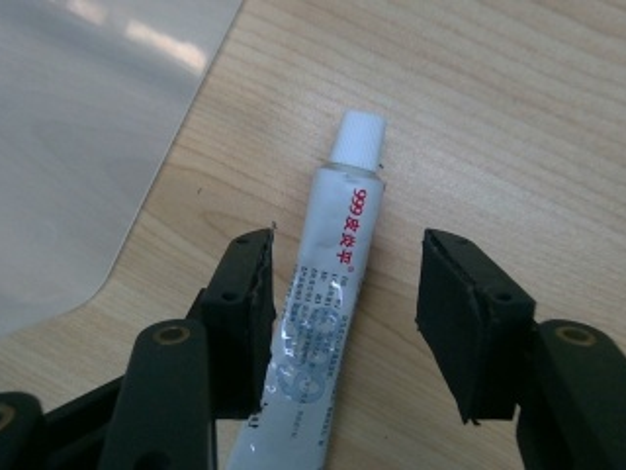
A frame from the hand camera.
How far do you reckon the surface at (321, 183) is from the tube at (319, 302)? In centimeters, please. Estimated: 3.5 centimeters.
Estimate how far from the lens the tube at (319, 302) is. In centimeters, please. It's roughly 12.7 centimeters from the lens.
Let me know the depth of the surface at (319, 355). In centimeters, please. The depth is 12.7 centimeters.
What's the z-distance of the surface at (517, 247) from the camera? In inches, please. I'd estimate 5.4 inches.
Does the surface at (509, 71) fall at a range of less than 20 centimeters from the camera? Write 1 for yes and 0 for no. 1
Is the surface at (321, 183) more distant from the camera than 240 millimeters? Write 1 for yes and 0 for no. 0
